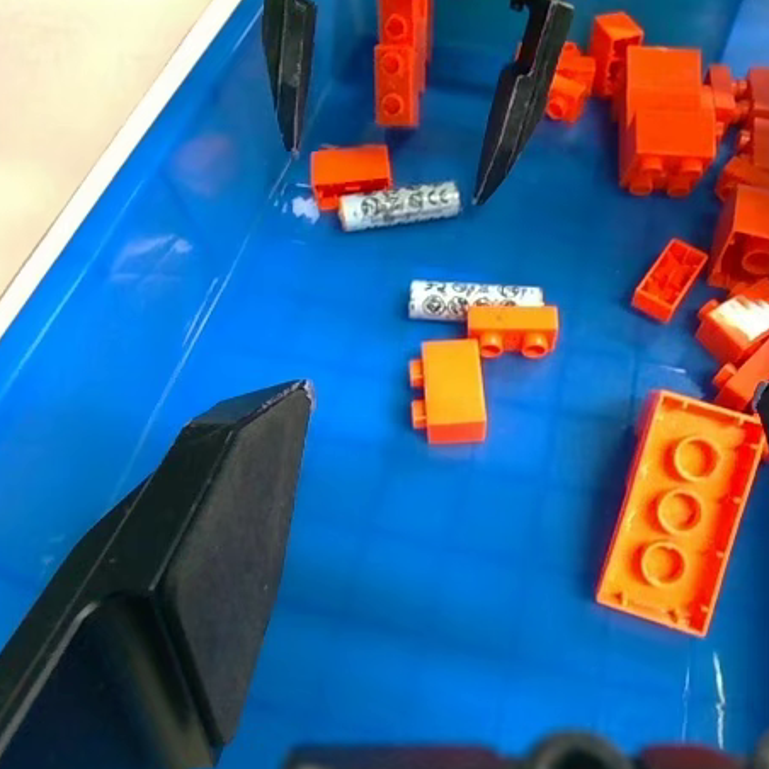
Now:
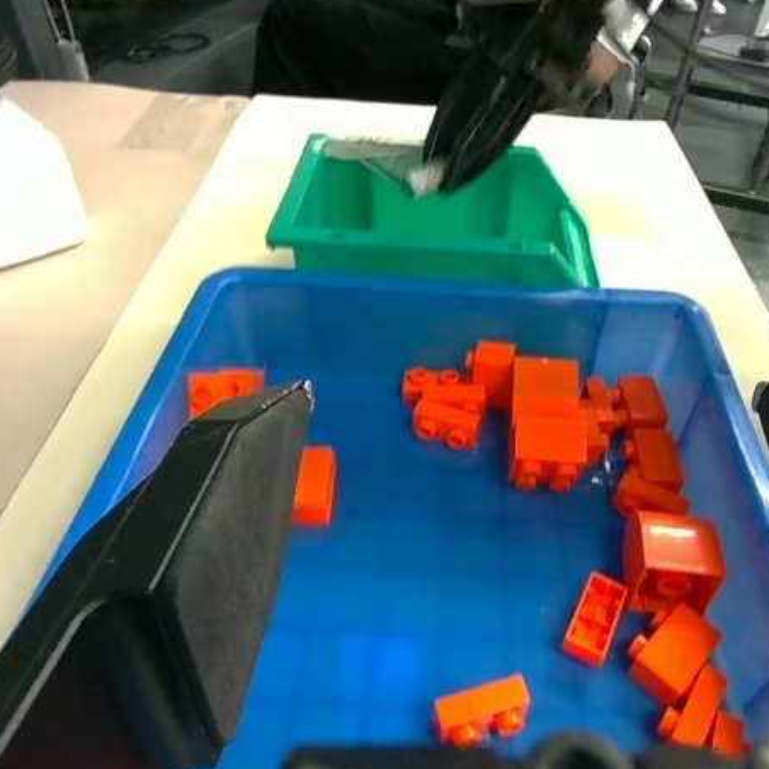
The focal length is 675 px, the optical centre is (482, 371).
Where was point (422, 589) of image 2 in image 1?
[500, 237]
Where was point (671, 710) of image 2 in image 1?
[729, 365]
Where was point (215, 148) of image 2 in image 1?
out of view
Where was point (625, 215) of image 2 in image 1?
out of view
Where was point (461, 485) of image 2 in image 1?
[555, 154]
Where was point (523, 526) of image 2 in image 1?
[612, 198]
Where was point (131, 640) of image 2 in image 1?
on the gripper
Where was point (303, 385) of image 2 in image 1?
on the gripper
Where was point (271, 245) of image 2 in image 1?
out of view
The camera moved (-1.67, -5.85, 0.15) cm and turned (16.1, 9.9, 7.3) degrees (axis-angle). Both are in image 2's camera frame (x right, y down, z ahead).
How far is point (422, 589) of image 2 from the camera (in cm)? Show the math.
Same point in image 1: (500, 237)
Lens distortion: small
Corrected for the turn = (500, 237) rotated by (-16.1, -9.9, -7.3) degrees = (378, 434)
Shift in y = 434 - 589 = -155 px
Pixels from centre = 434 - 371 = 63 px
Depth = (focal length · move down - pixels from centre · move ahead) / shift = (675 · (-5.85) - 63 · 0.15) / (-155) = (-3948.75 - 9.45) / (-155) = -3958.2 / (-155) = 25.5 cm
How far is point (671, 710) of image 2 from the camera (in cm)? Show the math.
Same point in image 1: (729, 365)
Lens distortion: small
Corrected for the turn = (729, 365) rotated by (-16.1, -9.9, -7.3) degrees = (618, 531)
Shift in y = 531 - 710 = -179 px
Pixels from centre = 531 - 371 = 160 px
Depth = (focal length · move down - pixels from centre · move ahead) / shift = (675 · (-5.85) - 160 · 0.15) / (-179) = (-3948.75 - 24) / (-179) = -3972.75 / (-179) = 22.2 cm
